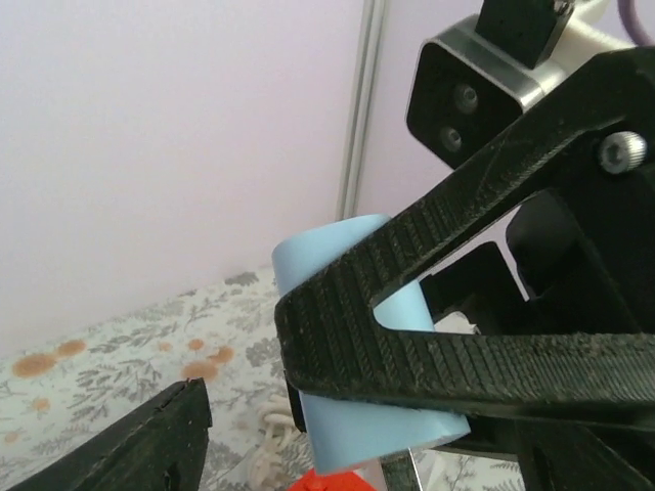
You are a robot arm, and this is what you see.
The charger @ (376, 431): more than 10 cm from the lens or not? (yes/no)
no
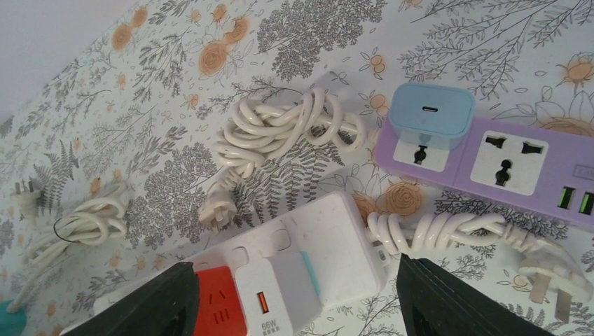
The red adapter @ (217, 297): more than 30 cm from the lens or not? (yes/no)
no
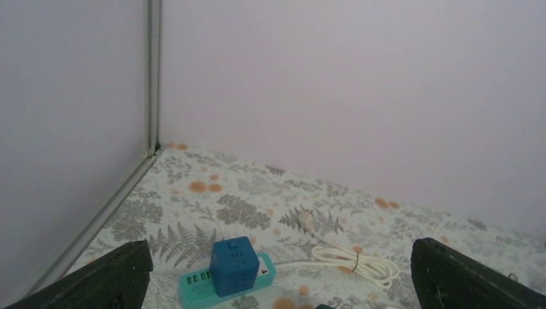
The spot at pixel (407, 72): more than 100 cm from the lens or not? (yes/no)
no
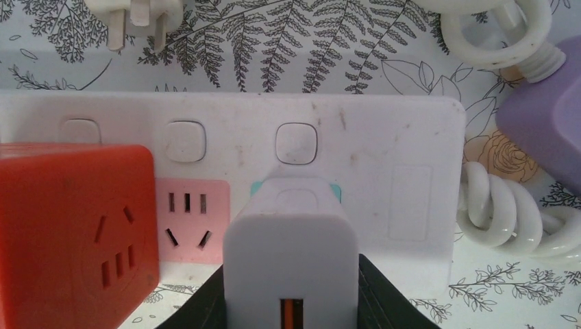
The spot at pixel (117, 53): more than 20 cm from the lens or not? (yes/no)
no
